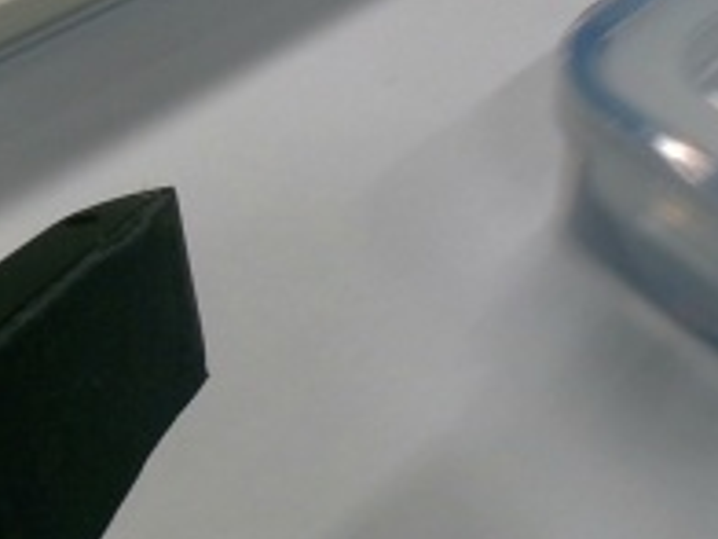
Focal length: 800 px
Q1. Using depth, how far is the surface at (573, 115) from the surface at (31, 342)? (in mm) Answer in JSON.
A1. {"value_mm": 99}

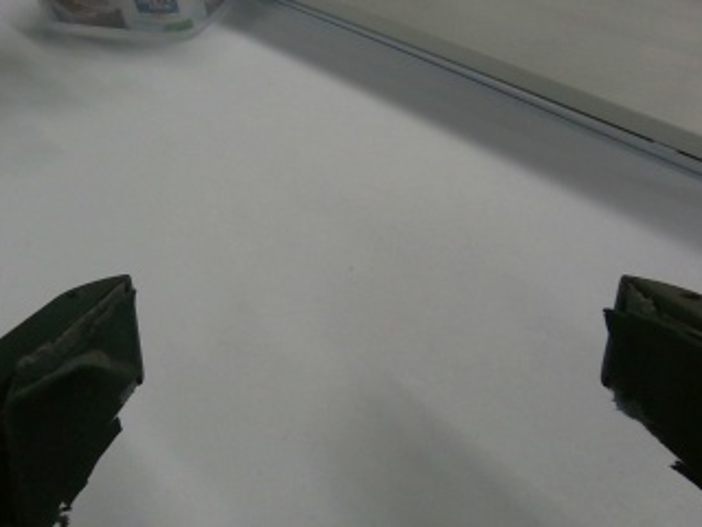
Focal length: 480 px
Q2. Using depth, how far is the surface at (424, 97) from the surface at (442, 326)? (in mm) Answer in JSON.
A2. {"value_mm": 136}

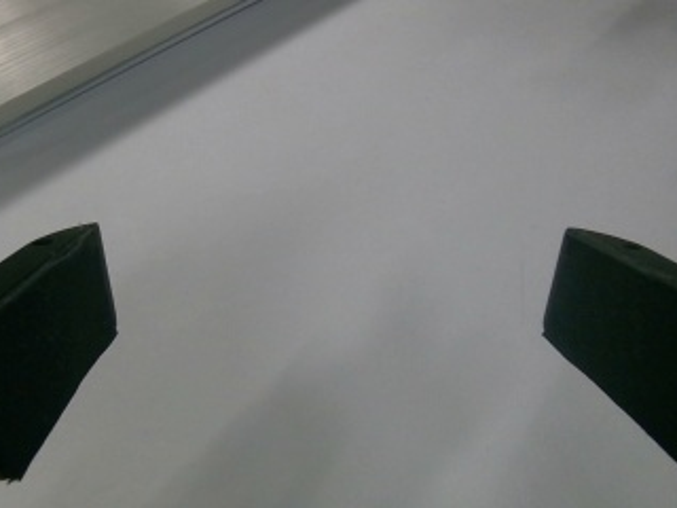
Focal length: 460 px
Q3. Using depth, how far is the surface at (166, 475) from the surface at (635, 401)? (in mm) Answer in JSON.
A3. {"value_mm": 118}

